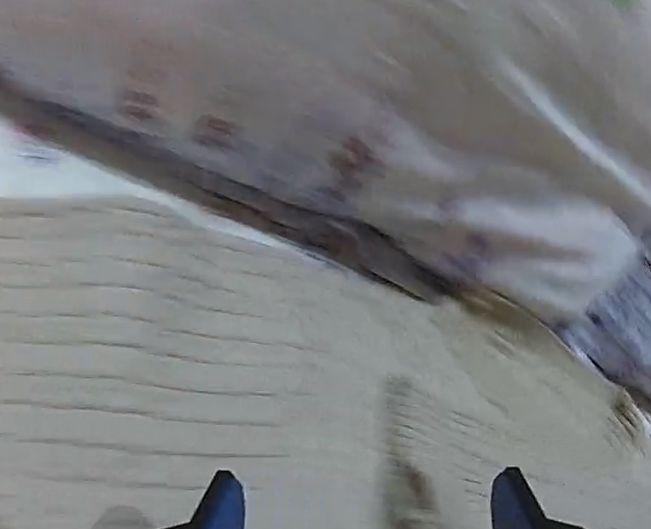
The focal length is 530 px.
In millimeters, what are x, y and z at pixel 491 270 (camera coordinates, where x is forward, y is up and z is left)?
(287, -2, -93)

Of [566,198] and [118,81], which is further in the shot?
[566,198]

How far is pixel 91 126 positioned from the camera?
238 mm

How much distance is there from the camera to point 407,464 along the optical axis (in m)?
0.21

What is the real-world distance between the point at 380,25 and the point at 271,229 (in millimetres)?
123

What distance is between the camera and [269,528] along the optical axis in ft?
0.55

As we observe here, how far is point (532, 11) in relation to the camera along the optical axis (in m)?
0.19

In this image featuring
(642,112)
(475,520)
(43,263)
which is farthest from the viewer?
(642,112)

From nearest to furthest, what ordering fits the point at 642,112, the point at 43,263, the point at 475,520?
the point at 43,263 < the point at 475,520 < the point at 642,112

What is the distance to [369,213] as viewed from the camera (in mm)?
262

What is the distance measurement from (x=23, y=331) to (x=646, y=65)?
0.985ft

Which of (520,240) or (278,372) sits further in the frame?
(520,240)

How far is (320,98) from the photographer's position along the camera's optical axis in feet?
0.71

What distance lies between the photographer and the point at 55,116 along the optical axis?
235mm

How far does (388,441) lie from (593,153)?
0.18m

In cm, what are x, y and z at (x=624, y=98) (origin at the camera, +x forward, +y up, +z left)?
(23.0, 9.2, -14.9)

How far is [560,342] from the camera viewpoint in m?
0.34

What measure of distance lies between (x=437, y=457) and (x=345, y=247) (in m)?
0.13

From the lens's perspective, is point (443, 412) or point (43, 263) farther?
point (443, 412)

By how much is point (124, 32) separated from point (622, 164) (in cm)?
26.3

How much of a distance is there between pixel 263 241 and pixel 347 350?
7.2 centimetres

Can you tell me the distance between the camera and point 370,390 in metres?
0.23

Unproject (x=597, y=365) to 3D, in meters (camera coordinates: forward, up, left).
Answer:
(0.395, -0.079, -0.229)
